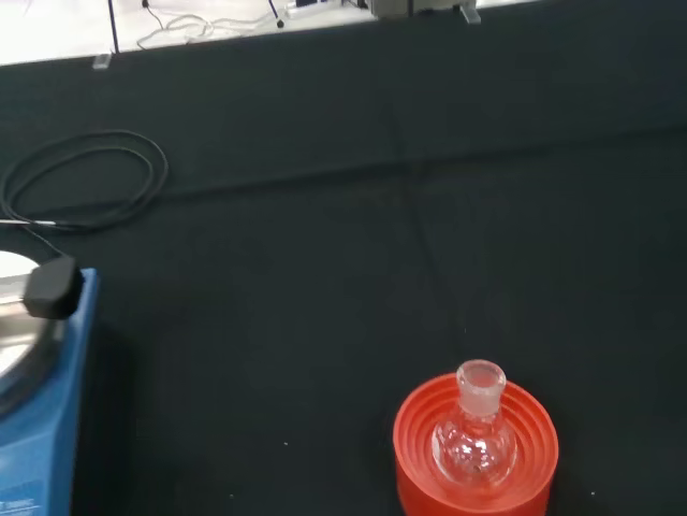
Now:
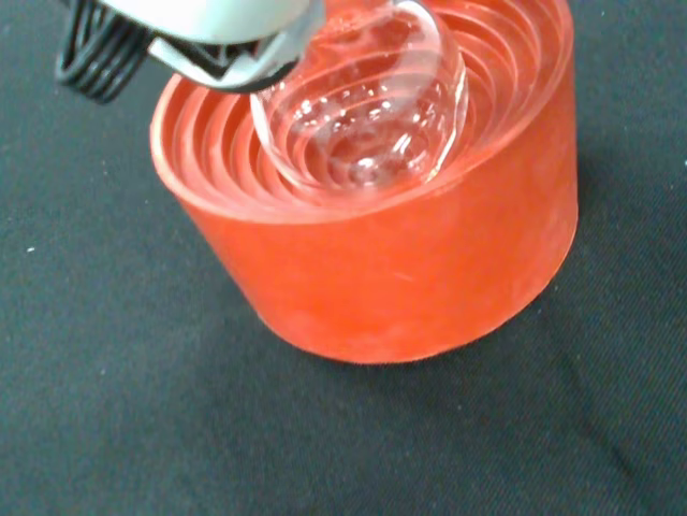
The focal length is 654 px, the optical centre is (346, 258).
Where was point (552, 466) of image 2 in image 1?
out of view
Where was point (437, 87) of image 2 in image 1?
[505, 460]
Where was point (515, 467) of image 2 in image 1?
out of view
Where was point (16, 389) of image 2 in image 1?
out of view
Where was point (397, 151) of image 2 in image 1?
[485, 478]
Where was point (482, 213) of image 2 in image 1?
out of view
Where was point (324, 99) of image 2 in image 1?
[464, 448]
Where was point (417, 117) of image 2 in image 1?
[495, 468]
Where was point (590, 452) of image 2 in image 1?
out of view
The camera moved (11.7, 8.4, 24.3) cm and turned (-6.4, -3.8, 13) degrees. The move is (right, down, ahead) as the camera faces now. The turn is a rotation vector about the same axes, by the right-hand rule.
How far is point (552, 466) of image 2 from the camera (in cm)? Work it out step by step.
Match in image 1: out of view, so can't triangulate
Depth by eye ≈ 13.2 cm
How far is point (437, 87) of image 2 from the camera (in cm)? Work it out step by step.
Match in image 1: (505, 460)
Lens distortion: small
Corrected for the turn = (505, 460) rotated by (6.4, 3.8, -13) degrees = (580, 341)
Disparity in y = 341 − 87 = 254 px
Pixels from centre = 341 − 258 = 83 px
Depth = (focal length × move down − pixels from centre × move ahead) / disparity = (654 × 8.4 − 83 × 24.3) / 254 = (5493.6 − 2016.9) / 254 = 3476.7 / 254 = 13.7 cm
